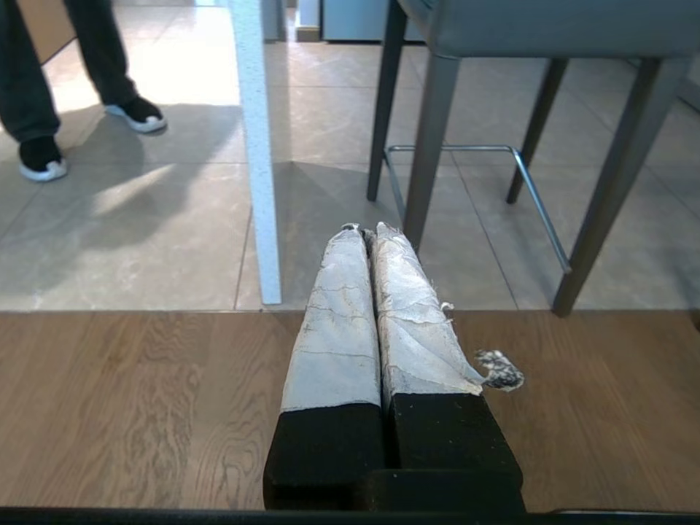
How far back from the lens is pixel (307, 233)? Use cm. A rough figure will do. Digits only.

118

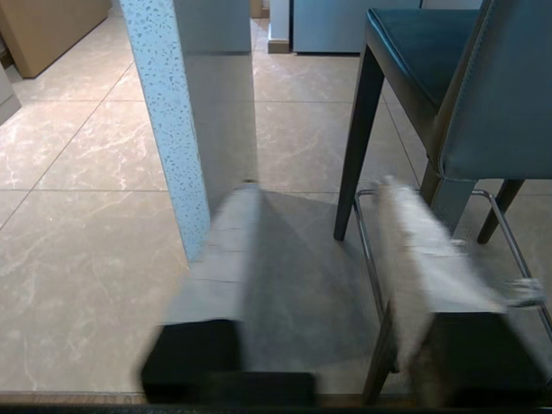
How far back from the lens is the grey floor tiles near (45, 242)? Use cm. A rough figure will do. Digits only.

101

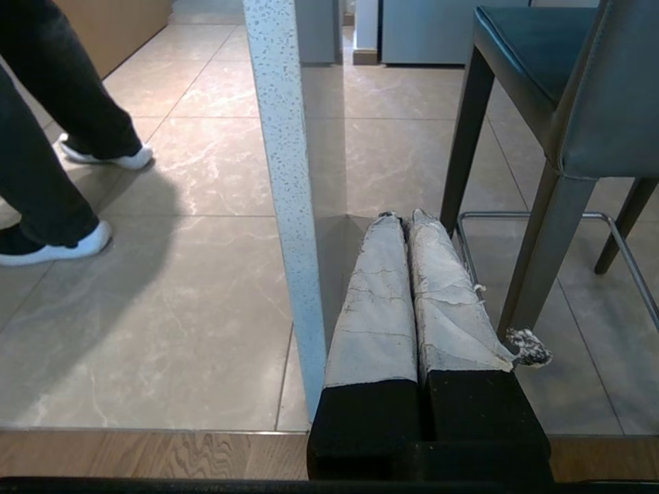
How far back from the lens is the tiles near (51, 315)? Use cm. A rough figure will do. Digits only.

100

